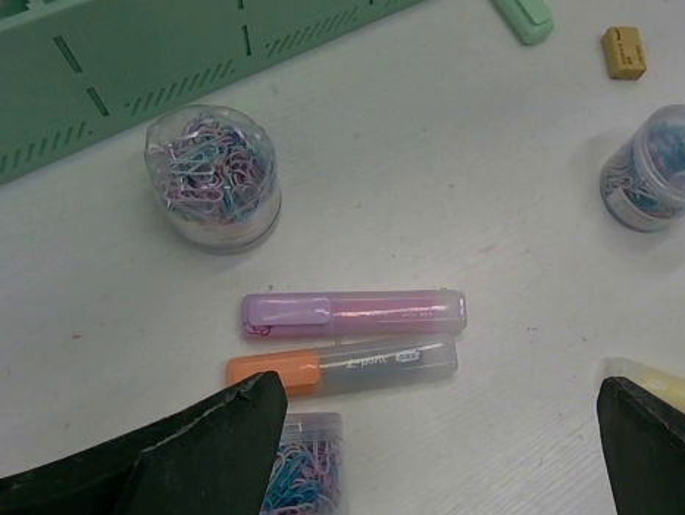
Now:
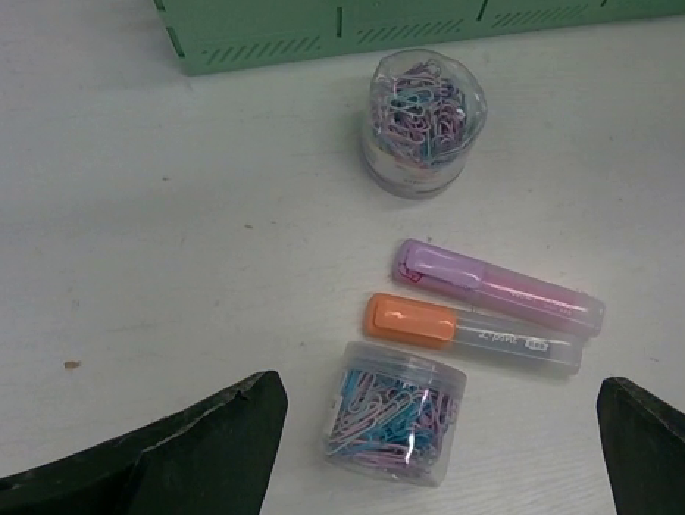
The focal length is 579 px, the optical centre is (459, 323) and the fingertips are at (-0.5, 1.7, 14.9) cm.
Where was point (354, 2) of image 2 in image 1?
[103, 78]
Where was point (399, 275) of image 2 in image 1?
[248, 335]
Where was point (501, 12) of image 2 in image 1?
[269, 40]
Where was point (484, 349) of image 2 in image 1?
[356, 378]
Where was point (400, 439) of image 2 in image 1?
[288, 501]
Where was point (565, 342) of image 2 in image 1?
[435, 344]
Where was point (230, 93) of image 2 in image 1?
[11, 207]
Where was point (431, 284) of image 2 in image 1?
[284, 332]
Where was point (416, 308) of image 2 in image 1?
[275, 361]
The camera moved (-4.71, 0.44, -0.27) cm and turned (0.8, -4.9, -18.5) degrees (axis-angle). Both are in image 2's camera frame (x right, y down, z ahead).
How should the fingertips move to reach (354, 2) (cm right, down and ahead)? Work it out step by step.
In image 1: (103, 78)
Lens distortion: small
Without the rotation = (103, 78) rotated by (-0.8, 4.9, 18.5) degrees = (258, 9)
Shift in x = 258 − 354 = -96 px
Pixels from centre = 258 − 459 = -201 px
Depth = (focal length × move right − pixels from centre × move ahead) / shift = (579 × (-4.71) − (-201) × (-0.27)) / (-96) = (-2727.09 − 54.27) / (-96) = -2781.36 / (-96) = 29.0 cm
Right of the camera = (x − centre x) × depth / focal length = (354 − 459) × 29.0 / 579 = -5.3 cm
Down from the camera = (y − centre y) × depth / focal length = (2 − 323) × 29.0 / 579 = -16.1 cm
From the fingertips = (right, down, depth) − fingertips = (-5.3, -16.1, 29.0) − (-0.5, 1.7, 14.9) = (-4.8, -17.8, 14.1) cm
Between the fingers? no
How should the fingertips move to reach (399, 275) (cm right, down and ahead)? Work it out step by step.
In image 1: (248, 335)
Lens distortion: small
Without the rotation = (248, 335) rotated by (-0.8, 4.9, 18.5) degrees = (307, 285)
Shift in x = 307 − 399 = -92 px
Pixels from centre = 307 − 459 = -152 px
Depth = (focal length × move right − pixels from centre × move ahead) / shift = (579 × (-4.71) − (-152) × (-0.27)) / (-92) = (-2727.09 − 41.04) / (-92) = -2768.13 / (-92) = 30.1 cm
Right of the camera = (x − centre x) × depth / focal length = (399 − 459) × 30.1 / 579 = -3.1 cm
Down from the camera = (y − centre y) × depth / focal length = (275 − 323) × 30.1 / 579 = -2.5 cm
From the fingertips = (right, down, depth) − fingertips = (-3.1, -2.5, 30.1) − (-0.5, 1.7, 14.9) = (-2.6, -4.2, 15.2) cm
Between the fingers? no
